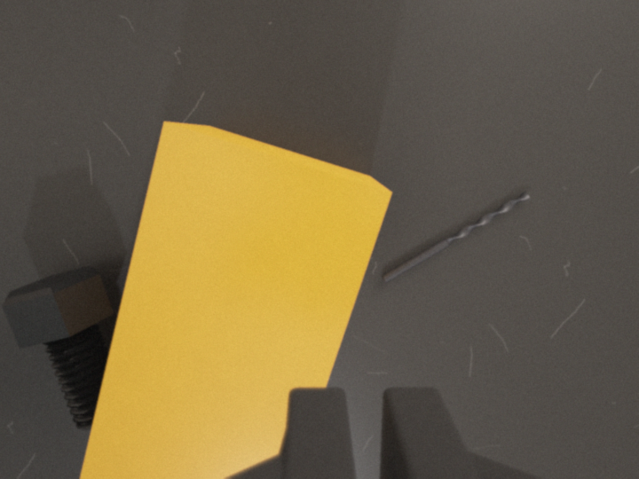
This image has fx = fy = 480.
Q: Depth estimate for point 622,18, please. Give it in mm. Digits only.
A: 172
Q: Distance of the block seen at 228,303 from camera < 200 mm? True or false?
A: True.
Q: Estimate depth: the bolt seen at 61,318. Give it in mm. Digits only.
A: 161
